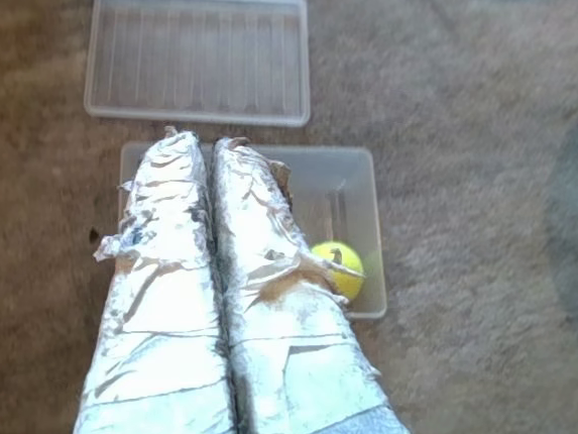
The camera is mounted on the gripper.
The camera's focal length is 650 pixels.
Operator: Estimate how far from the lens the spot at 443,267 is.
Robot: 30.6 in
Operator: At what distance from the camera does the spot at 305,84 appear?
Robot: 31.9 in
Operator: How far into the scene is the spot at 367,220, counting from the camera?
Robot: 28.0 in
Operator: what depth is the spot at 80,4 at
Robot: 31.2 in
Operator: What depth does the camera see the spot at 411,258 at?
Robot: 30.4 in
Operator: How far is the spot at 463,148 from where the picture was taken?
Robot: 32.8 in
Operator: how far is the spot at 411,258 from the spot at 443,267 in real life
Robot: 1.4 in
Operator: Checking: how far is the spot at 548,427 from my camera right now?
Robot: 29.4 in
